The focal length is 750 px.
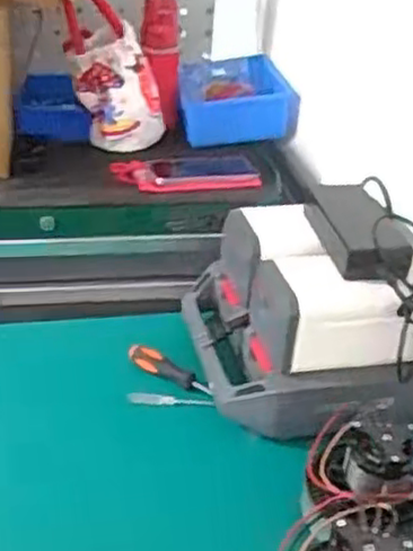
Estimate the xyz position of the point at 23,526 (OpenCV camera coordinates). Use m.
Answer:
(-0.262, 0.361, 1.047)

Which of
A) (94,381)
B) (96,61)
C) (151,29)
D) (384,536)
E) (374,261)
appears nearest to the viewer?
(384,536)

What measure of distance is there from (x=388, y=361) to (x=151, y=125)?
553 millimetres

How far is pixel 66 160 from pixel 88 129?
8.4 centimetres

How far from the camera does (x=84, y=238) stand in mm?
1017

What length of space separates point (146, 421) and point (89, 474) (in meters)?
0.123

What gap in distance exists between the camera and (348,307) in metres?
0.780

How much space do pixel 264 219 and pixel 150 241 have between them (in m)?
0.195

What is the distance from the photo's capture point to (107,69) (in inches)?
44.84

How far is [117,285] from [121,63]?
1.092ft

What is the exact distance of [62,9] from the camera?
1098mm

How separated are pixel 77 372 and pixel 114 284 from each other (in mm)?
149

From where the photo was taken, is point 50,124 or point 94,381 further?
point 50,124

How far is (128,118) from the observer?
1.157m

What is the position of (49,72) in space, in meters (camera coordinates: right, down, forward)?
(-0.260, -0.335, 1.242)

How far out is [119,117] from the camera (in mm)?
1147

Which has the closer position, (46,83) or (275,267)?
(275,267)

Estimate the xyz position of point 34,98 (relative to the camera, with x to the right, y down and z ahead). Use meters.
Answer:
(-0.272, -0.279, 1.185)

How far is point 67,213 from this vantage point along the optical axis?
3.362 ft

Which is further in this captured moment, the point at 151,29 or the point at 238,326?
the point at 151,29

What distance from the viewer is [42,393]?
1.024 meters

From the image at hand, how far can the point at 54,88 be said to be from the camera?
3.944ft

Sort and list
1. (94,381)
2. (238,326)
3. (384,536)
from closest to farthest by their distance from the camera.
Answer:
1. (384,536)
2. (238,326)
3. (94,381)
